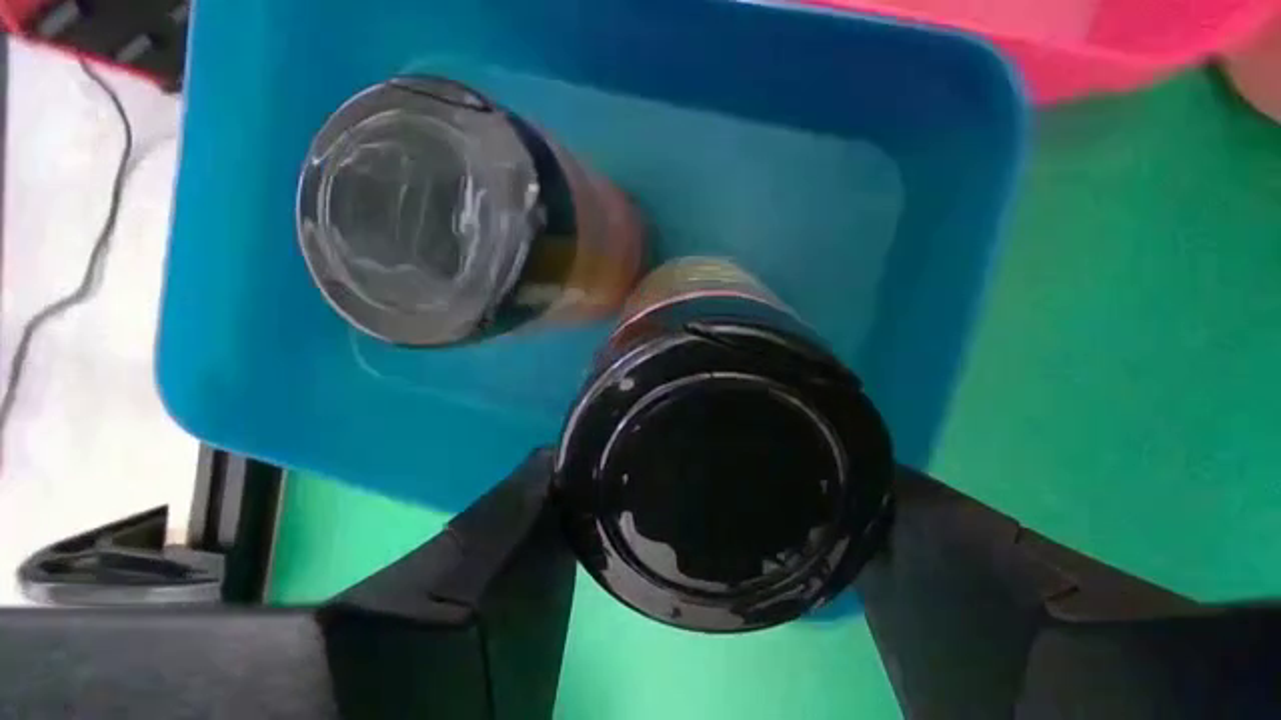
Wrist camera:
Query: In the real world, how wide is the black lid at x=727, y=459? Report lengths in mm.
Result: The width of the black lid at x=727, y=459 is 44 mm.
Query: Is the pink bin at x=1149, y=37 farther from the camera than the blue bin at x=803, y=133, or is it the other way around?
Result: In this photo, of the pink bin at x=1149, y=37 and the blue bin at x=803, y=133, the more distant one is the blue bin.
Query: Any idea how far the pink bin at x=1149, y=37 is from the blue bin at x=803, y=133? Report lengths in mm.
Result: The distance of the pink bin at x=1149, y=37 from the blue bin at x=803, y=133 is about 83 mm.
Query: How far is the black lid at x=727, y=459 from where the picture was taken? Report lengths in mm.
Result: From the viewpoint of this photo, the black lid at x=727, y=459 is 85 mm away.
